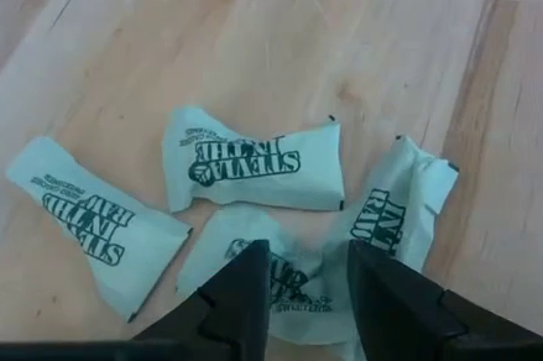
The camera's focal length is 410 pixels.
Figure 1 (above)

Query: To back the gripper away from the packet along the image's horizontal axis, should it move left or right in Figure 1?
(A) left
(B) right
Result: B
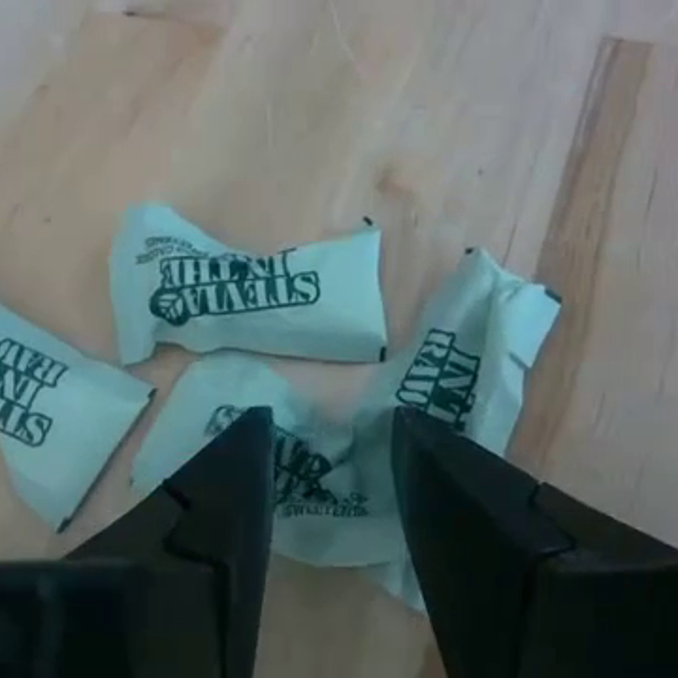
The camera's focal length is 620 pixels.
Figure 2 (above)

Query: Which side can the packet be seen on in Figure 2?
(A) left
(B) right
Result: A
